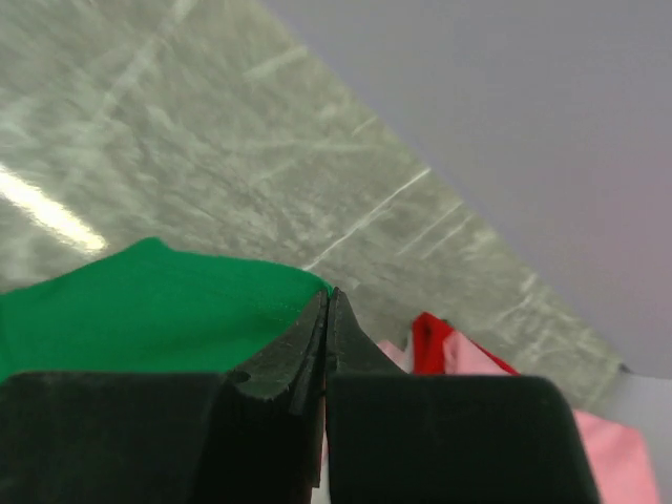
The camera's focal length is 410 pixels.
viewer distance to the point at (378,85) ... 34 cm.
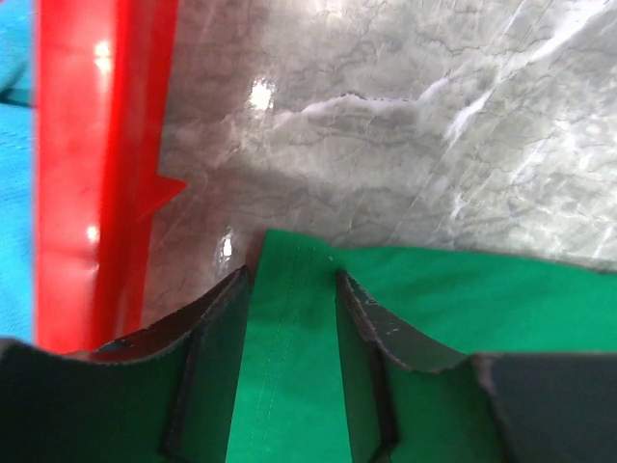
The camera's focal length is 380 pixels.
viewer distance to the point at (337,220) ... 15 cm.
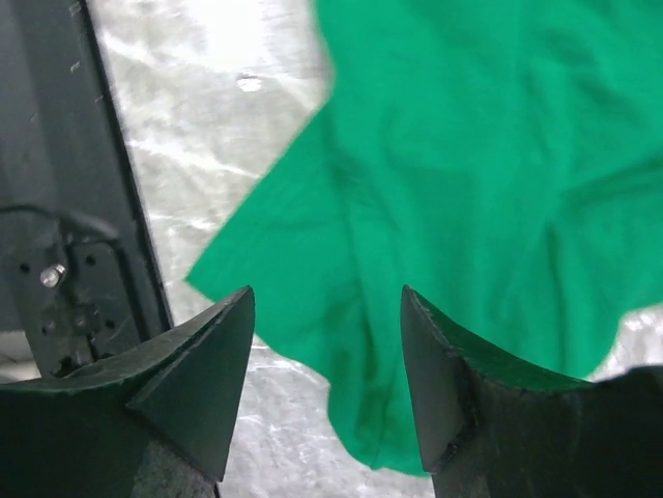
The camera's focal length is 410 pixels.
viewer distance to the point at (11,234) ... 23 cm.
